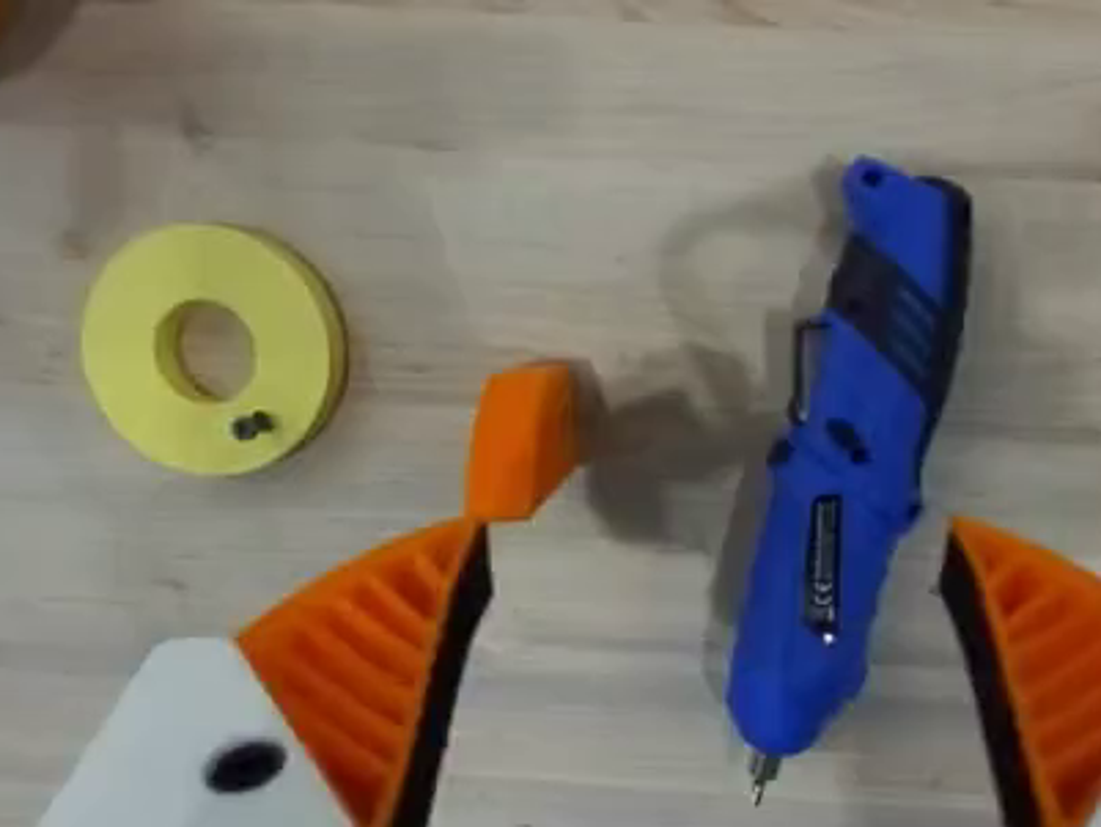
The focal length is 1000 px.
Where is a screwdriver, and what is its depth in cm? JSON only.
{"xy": [844, 487], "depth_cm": 33.2}
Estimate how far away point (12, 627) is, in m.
0.394
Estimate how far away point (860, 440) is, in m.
0.330
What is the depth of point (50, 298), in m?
0.369
